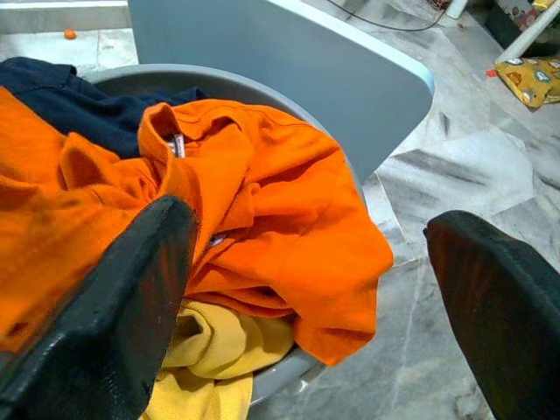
Along the camera's viewing axis, the spot at column 443, row 115 is 133.0 centimetres out.
The camera is separated from the spot at column 382, row 245 by 24.7 centimetres.
Of the two, the spot at column 17, row 128 and the spot at column 154, row 248, the one nearest the camera is the spot at column 154, row 248.
Measured from the camera, the spot at column 249, row 178 is 24.9 centimetres away.
As the crow flies, the spot at column 177, row 269 to the spot at column 382, row 245 is 18.7 centimetres.
The distance from the camera to the spot at column 177, row 269 comes out to 8.8 centimetres.
